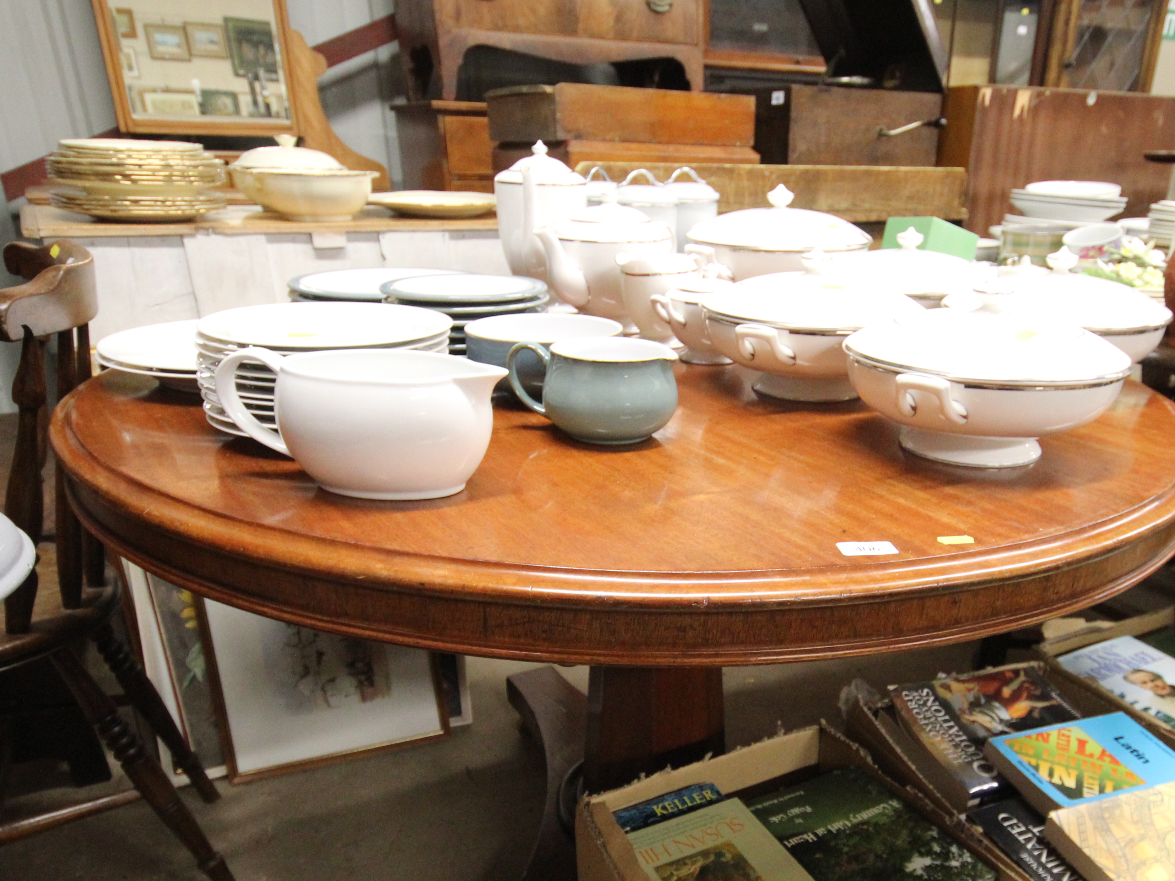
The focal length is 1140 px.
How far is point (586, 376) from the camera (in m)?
0.971
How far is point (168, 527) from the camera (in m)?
0.811
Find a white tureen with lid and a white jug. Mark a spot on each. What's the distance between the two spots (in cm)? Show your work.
White tureen with lid: pixel (984, 380), depth ≈ 87.9 cm
White jug: pixel (372, 419), depth ≈ 80.7 cm
Gap in the image plane ≈ 45.2 cm
Depth gap = 87.9 - 80.7 = 7.2 cm
Total distance = sqrt(gap in the image plane^2 + depth gap^2) = sqrt(45.2^2 + 7.2^2) = 45.8 cm
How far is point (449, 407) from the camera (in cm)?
81.4
